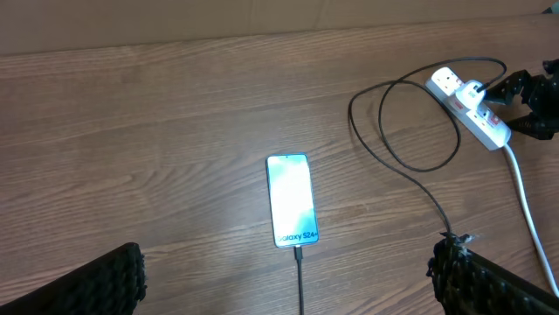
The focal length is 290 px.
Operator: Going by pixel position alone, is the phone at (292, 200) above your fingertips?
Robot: Yes.
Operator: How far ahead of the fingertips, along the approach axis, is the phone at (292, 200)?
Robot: For the fingertips to be even with the phone at (292, 200), the arm must advance 34.0 cm.
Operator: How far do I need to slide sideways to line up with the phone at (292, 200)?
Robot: The side-to-side move that centers the gripper on the phone at (292, 200) is 2.0 cm right.
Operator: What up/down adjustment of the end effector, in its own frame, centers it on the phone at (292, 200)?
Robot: The up/down offset of the phone at (292, 200) from the tool axis, in the end effector's frame, is 21.2 cm down.
